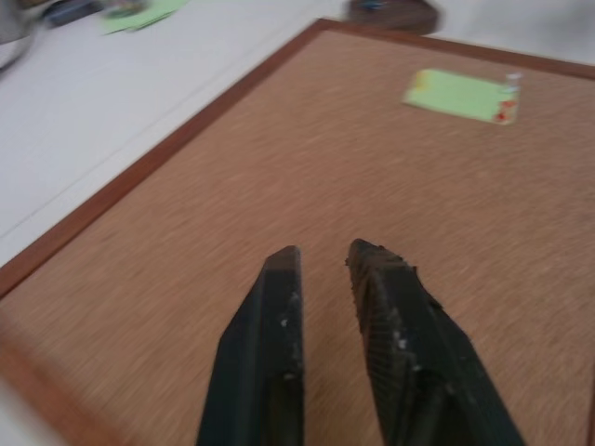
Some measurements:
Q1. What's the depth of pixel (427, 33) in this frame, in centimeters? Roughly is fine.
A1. 37 centimeters

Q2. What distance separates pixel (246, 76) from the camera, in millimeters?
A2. 316 millimeters

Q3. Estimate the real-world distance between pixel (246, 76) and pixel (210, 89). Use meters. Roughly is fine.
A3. 0.04 meters

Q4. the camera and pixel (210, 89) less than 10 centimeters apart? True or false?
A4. false

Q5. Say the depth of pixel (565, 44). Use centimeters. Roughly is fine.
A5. 33 centimeters

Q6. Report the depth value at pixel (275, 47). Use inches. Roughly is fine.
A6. 15 inches

